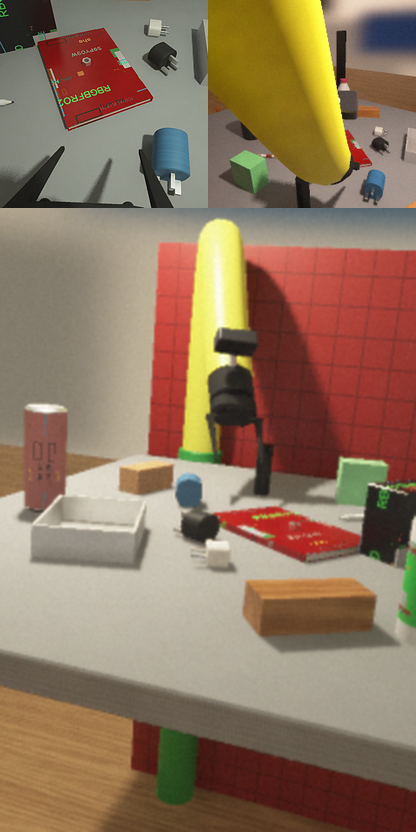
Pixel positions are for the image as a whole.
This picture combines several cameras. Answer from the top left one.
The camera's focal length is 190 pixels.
distance from camera to the box located at (12,25): 30.3 cm
depth of the plug located at (171,157): 18.3 cm
the book located at (93,81) ↔ the plug located at (171,157) distance: 15.7 cm
the nut located at (85,63) camera range: 29.8 cm
nearer of point (10,11) and point (34,157): point (34,157)
point (203,161) camera distance: 22.2 cm
dist the box located at (12,25) to point (31,167): 22.4 cm
